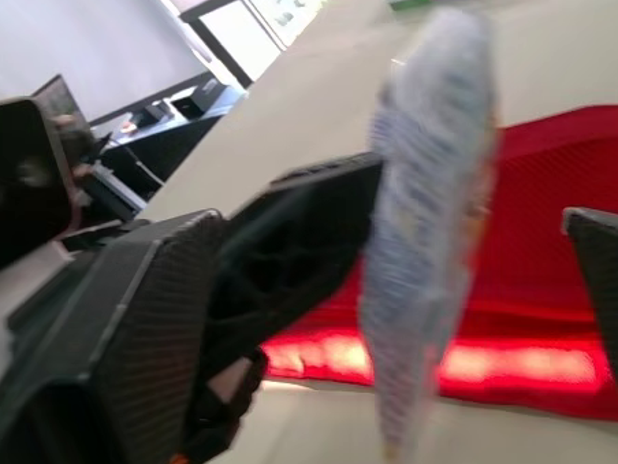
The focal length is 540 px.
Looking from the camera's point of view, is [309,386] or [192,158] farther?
[192,158]

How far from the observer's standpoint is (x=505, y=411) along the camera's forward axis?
24.0 centimetres

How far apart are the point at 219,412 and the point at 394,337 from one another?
53 mm

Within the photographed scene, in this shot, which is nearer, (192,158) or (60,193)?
(60,193)

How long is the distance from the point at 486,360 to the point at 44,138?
20.3cm

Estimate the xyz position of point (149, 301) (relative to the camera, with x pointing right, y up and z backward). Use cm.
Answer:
(-2.1, -0.9, -7.2)

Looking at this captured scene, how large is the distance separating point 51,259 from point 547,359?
0.198 meters

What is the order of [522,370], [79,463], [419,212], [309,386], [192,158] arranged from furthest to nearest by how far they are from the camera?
[192,158]
[309,386]
[522,370]
[419,212]
[79,463]

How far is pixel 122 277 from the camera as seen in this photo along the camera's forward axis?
7.1 cm

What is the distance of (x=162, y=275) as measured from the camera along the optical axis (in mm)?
76

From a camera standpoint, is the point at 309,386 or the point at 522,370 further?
the point at 309,386

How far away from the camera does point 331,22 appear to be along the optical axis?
714 mm

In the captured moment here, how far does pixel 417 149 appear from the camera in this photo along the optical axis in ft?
0.428

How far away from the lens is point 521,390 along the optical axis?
0.230 meters

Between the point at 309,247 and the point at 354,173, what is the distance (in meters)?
0.022

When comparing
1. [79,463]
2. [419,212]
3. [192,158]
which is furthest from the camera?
[192,158]

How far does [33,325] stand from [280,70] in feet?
2.029

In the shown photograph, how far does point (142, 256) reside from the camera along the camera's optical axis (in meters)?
0.074

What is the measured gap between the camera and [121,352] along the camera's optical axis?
0.213ft

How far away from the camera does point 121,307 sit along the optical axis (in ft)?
0.217

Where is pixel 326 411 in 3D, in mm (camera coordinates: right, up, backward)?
(9, -98, -298)

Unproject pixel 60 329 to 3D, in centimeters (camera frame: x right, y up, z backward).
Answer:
(-2.9, -1.1, -6.5)

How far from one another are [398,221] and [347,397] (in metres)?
0.185
